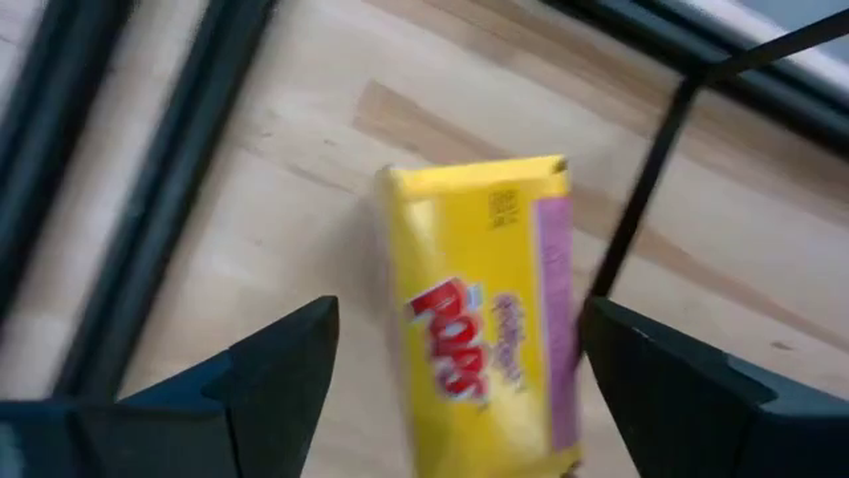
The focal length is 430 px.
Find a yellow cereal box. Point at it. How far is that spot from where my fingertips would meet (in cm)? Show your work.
Where the fingertips would meet: pixel (467, 317), depth ~ 11.0 cm
Yellow cereal box: pixel (479, 221), depth ~ 8.9 cm
Forward = object depth - fingertip depth = 8.9 - 11.0 = -2.1 cm
Right of the fingertips ~ 0.1 cm
Down from the fingertips ~ -2.4 cm
Distance = sqrt(forward**2 + right**2 + down**2) = sqrt((-2.1)**2 + 0.1**2 + (-2.4)**2) = 3.2 cm
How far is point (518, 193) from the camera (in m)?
0.090
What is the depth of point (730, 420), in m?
0.061
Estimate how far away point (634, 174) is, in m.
0.225
